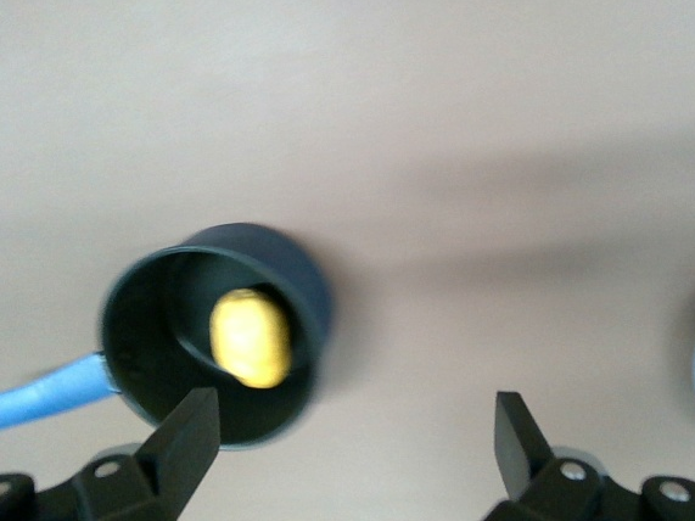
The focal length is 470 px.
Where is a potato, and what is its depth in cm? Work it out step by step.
Pixel: (251, 337)
Edge pixels: (250, 289), (250, 387)
Size in pixels = 387 − 289 = 98 px
Real size ≈ 8.4 cm
Depth = focal length × real size ÷ size in pixels = 470 × 8.4 ÷ 98 = 40.3 cm
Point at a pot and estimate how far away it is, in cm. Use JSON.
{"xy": [146, 340], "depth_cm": 39.5}
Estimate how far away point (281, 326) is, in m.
0.398
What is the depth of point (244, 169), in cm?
39.6
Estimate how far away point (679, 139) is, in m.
0.363
